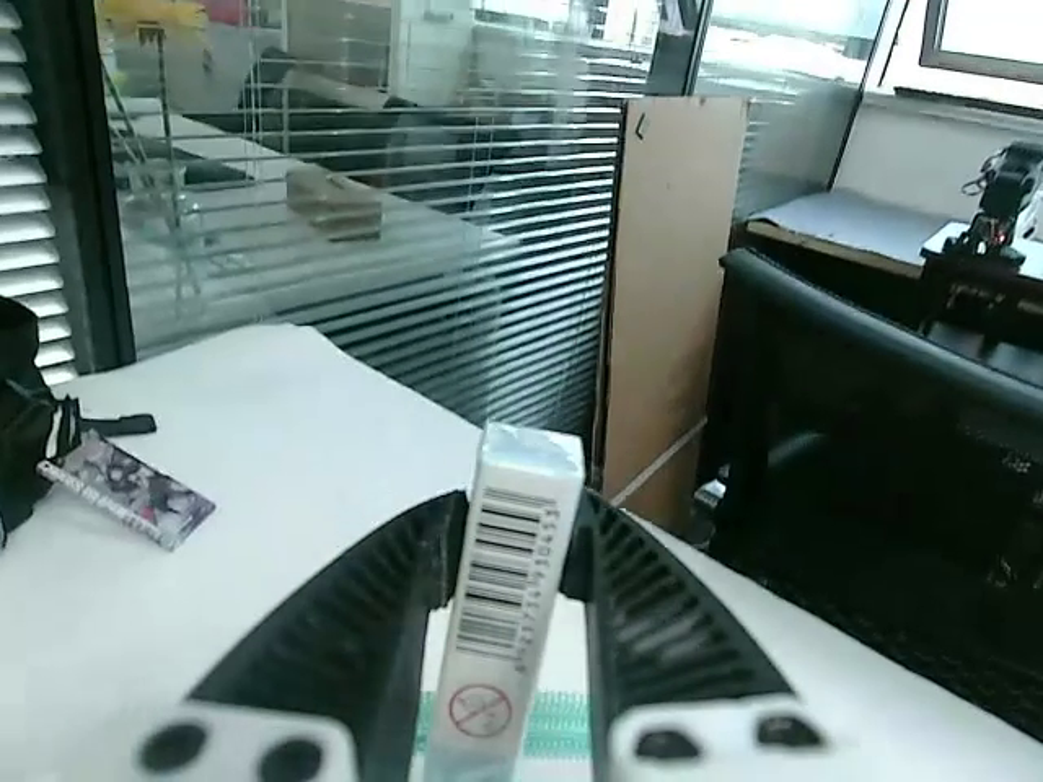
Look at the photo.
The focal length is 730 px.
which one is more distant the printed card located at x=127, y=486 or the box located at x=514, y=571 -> The printed card.
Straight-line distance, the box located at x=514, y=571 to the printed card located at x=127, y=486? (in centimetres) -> 45.3 cm.
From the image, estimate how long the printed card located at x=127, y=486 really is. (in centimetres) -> 9.6 cm.
